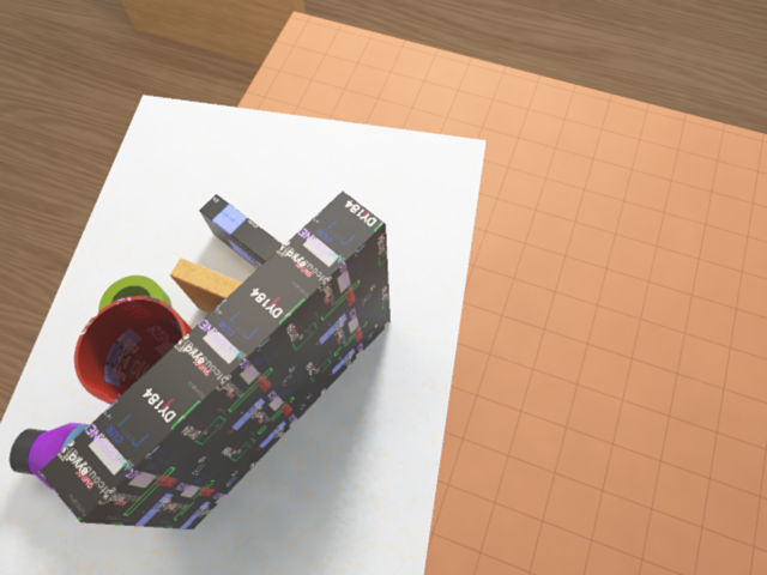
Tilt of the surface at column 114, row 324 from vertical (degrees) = 1
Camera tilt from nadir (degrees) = 23
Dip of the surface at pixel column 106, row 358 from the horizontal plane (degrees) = 88
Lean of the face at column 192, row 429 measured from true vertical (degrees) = 0
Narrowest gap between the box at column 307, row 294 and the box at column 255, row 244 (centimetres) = 5
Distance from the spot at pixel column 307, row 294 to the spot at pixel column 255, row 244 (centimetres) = 16
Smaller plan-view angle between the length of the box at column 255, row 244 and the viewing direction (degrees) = 47
